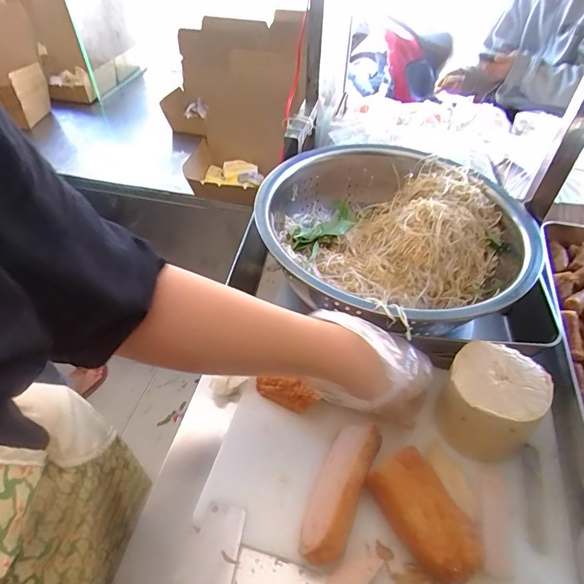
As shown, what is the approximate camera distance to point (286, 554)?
383mm

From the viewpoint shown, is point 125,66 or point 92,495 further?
point 125,66

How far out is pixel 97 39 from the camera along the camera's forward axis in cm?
105.6

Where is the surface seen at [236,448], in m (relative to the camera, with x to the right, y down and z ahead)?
(-0.061, 0.172, 0.451)

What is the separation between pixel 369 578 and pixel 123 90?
1.25 metres

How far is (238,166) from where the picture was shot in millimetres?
816

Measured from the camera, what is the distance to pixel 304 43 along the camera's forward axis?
0.77 meters

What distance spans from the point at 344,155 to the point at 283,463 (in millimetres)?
485

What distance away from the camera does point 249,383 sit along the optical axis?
0.49 m

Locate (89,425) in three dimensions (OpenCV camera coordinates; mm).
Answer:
(-208, 137, 421)

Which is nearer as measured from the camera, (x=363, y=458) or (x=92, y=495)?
(x=92, y=495)

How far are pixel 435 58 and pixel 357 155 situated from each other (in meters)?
2.00

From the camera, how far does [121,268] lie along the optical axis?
0.28m

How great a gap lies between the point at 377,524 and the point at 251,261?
17.67 inches

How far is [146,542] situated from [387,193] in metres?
0.63

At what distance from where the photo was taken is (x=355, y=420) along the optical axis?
1.504 feet

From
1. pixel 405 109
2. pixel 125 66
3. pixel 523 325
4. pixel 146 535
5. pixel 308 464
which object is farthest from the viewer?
pixel 125 66

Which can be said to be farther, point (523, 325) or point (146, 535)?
point (523, 325)

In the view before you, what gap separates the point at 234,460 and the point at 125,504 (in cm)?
12.7

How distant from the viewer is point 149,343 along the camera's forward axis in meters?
0.34

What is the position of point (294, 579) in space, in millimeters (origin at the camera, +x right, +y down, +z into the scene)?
(2, 263, 376)

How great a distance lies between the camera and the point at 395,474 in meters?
0.38

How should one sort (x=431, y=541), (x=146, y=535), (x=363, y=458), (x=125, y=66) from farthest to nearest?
(x=125, y=66), (x=146, y=535), (x=363, y=458), (x=431, y=541)
